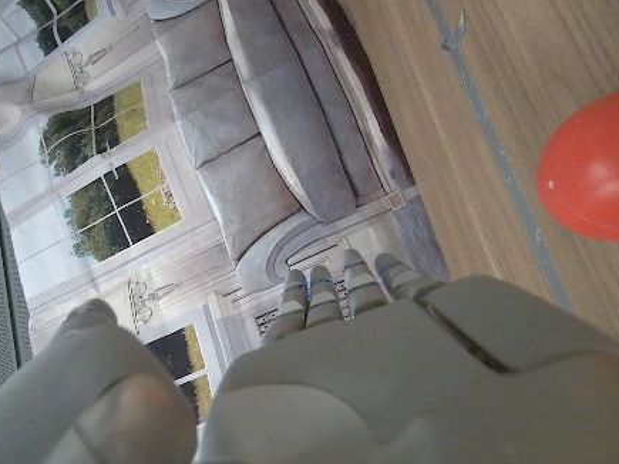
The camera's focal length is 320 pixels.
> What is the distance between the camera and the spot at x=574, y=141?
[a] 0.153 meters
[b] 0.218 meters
[a]
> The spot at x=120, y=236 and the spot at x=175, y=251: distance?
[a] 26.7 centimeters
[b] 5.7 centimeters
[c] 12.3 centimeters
[c]
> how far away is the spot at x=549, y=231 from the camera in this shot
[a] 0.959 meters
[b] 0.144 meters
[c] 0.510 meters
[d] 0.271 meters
[d]
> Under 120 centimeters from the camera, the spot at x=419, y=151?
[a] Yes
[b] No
[a]
